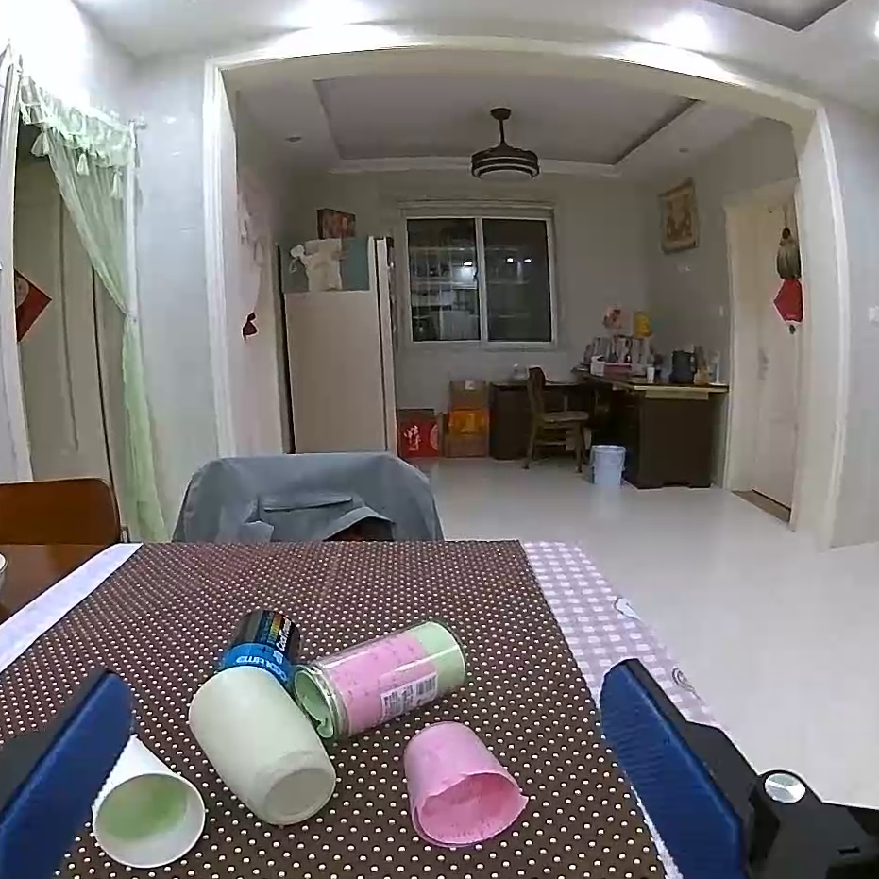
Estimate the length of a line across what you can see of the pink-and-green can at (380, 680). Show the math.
Actual size ≈ 6.5 cm
Opposite edges: (366, 642), (395, 718)
Size in pixels = √((395 − 366)² + (718 − 642)²) = 81 px
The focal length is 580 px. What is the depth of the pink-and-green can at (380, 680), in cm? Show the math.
Distance = focal length × actual size ÷ size in pixels = 580 × 6.5 ÷ 81 = 46.5 cm
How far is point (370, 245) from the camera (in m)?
3.709
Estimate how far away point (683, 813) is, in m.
0.072
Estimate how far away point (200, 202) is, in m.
2.249
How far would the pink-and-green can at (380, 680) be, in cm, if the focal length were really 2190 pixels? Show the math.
Distance = focal length × actual size ÷ size in pixels = 2190 × 6.5 ÷ 81 = 175.7 cm
